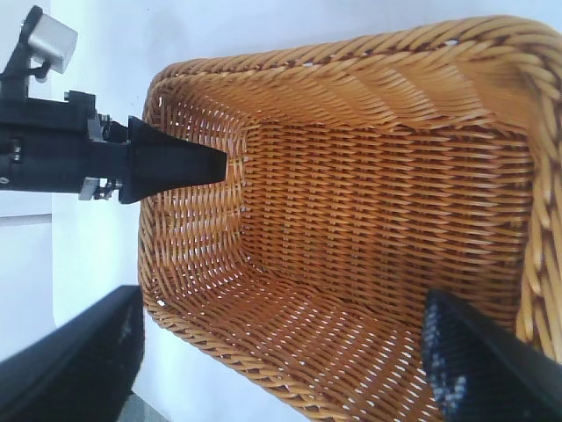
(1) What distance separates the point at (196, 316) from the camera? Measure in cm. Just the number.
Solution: 32.6
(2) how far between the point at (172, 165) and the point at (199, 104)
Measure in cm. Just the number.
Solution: 7.8
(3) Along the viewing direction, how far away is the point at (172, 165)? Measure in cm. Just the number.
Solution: 27.7
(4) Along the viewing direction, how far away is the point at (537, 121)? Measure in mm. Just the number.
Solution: 149
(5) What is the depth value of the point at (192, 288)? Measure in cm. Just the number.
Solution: 35.6
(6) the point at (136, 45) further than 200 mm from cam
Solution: Yep
